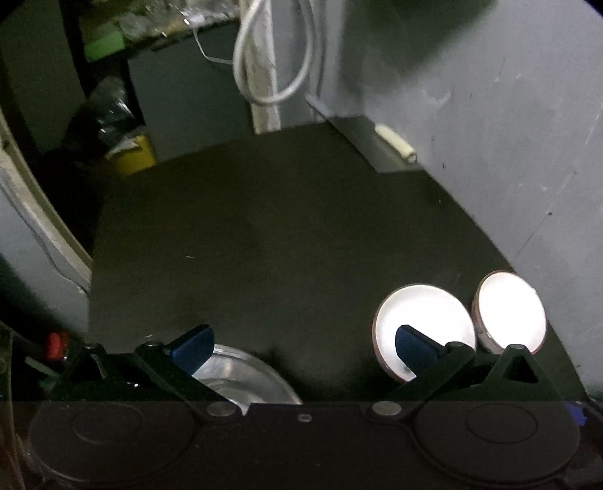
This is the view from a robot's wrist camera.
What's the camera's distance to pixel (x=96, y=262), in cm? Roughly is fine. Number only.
29

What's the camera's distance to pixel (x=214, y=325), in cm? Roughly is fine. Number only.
24

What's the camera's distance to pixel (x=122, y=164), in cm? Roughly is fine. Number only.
126

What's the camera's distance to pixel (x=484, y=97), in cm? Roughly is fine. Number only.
23

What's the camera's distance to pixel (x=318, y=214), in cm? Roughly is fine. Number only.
32

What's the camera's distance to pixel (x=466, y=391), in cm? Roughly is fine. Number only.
6

